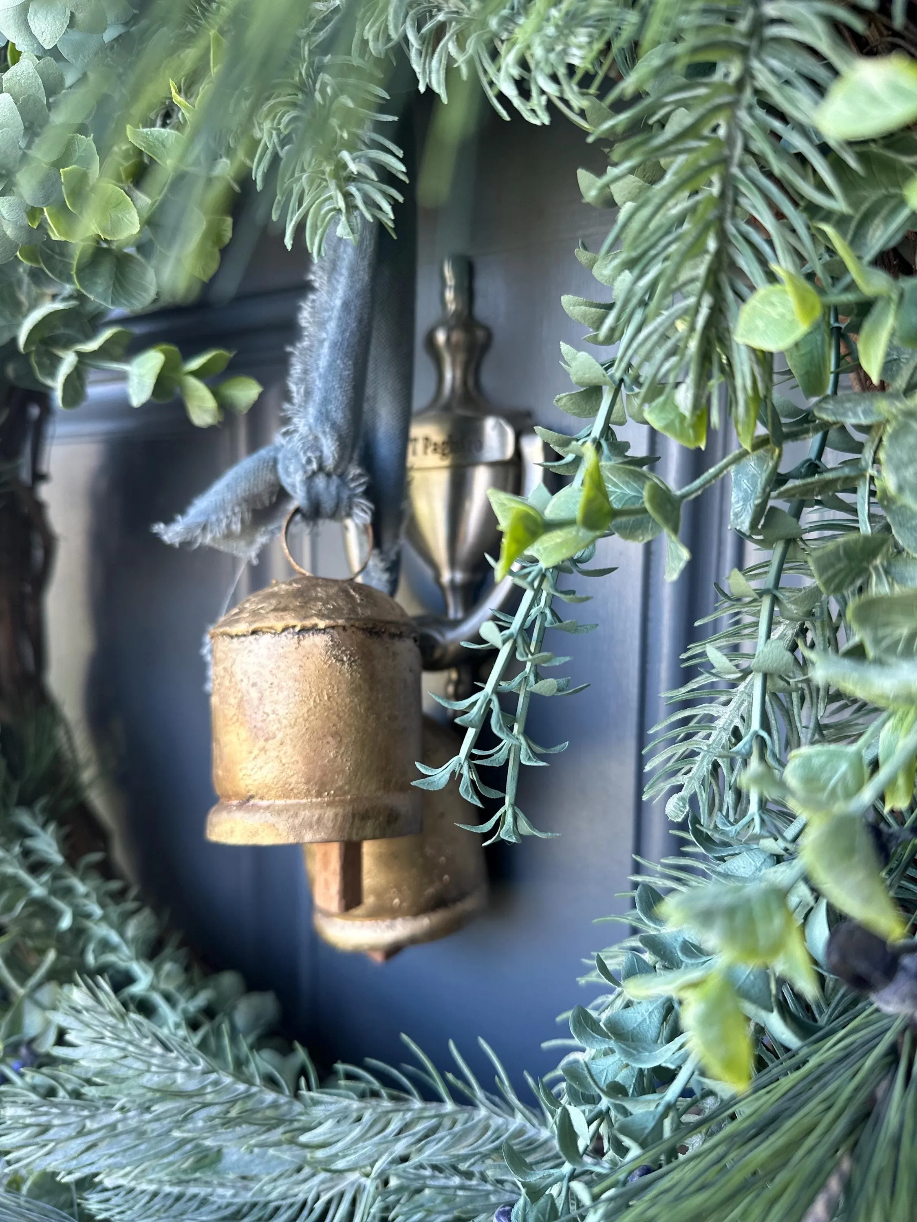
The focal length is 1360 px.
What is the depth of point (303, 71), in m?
0.394
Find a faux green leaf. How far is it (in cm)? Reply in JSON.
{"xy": [719, 1030], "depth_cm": 28.8}
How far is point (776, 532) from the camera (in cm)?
39.5
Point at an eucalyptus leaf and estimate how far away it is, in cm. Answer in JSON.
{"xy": [851, 874], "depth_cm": 27.9}
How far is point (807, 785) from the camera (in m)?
0.308
